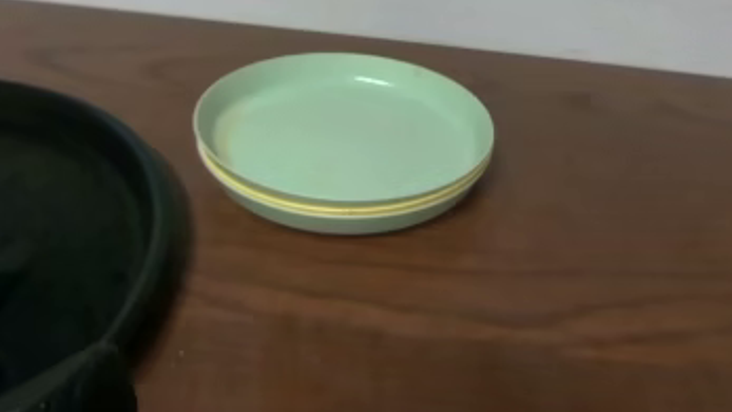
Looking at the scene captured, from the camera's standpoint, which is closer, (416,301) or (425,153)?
(416,301)

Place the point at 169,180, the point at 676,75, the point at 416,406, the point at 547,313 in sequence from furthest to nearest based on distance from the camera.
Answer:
the point at 676,75 > the point at 169,180 > the point at 547,313 > the point at 416,406

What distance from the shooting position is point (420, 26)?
23.47 inches

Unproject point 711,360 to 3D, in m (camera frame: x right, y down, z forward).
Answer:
(0.166, 0.074, 0.319)

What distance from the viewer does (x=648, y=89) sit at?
0.552m

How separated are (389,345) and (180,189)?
6.59 inches

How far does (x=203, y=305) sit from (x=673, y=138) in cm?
35.2

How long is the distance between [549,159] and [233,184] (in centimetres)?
21.0

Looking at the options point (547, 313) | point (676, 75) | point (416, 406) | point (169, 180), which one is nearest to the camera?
point (416, 406)

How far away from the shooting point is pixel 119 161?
42.0 cm

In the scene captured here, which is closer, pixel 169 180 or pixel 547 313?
pixel 547 313

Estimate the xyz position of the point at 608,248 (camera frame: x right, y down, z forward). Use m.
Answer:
(0.140, 0.024, 0.384)

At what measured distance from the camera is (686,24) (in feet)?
1.828

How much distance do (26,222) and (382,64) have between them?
0.246 m

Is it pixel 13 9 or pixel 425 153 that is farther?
pixel 13 9

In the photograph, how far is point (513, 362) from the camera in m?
0.317

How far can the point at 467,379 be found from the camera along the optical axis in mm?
309

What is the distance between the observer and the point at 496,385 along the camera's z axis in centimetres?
30.7

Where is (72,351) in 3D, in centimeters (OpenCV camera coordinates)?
(-12.4, 6.1, 31.6)

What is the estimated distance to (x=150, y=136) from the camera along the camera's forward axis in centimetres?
46.2

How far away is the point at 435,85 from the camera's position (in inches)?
18.96

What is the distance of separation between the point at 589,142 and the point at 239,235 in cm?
25.3

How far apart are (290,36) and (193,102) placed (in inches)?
5.37
